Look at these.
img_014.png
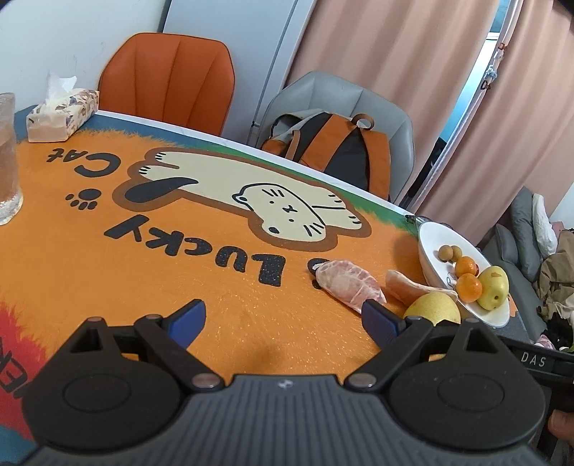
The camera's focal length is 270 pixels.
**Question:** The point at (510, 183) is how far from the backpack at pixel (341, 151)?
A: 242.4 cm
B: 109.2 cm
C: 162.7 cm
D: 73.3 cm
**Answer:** C

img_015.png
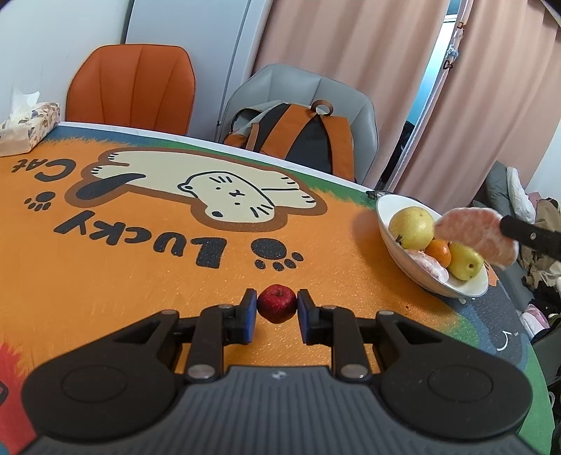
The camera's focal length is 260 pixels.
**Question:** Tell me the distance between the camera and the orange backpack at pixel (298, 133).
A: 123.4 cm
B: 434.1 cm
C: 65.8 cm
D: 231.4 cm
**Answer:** C

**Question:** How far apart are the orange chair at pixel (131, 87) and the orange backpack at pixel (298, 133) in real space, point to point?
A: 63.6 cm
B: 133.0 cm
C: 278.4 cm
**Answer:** A

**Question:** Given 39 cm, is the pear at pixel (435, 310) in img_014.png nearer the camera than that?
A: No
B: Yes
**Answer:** B

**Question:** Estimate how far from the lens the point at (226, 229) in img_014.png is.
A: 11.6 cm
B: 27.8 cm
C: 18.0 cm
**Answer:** B

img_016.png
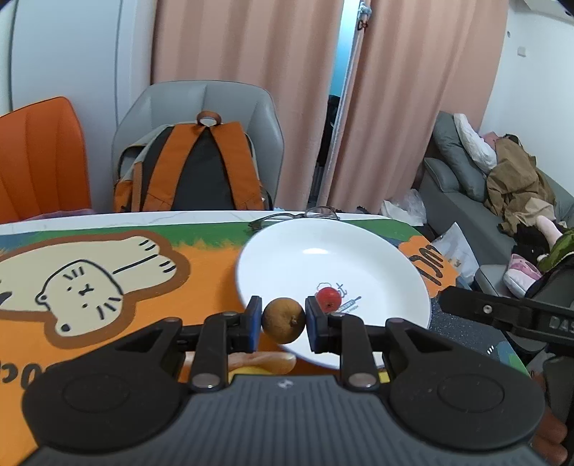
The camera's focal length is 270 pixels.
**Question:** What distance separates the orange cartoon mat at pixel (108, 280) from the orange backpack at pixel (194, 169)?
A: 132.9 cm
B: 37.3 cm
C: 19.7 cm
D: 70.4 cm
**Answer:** B

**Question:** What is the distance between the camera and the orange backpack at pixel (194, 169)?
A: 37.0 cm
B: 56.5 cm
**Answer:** B

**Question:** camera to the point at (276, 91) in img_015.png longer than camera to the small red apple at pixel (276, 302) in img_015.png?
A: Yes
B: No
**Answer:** A

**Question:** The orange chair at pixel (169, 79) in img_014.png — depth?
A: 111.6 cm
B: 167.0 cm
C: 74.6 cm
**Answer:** C

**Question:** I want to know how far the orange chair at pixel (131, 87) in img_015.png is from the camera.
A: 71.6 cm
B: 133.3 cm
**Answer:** A

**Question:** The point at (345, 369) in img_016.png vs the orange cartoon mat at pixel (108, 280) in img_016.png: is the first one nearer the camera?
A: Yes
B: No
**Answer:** A

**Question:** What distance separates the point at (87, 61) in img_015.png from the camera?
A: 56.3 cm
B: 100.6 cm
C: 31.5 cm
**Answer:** A

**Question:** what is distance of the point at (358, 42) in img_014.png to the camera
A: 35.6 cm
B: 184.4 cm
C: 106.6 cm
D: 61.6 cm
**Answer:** C

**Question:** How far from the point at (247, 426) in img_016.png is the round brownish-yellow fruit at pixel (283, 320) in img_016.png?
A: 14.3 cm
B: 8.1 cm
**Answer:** B

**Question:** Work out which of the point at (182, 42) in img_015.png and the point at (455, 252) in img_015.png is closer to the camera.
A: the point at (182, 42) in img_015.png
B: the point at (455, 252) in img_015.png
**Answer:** B

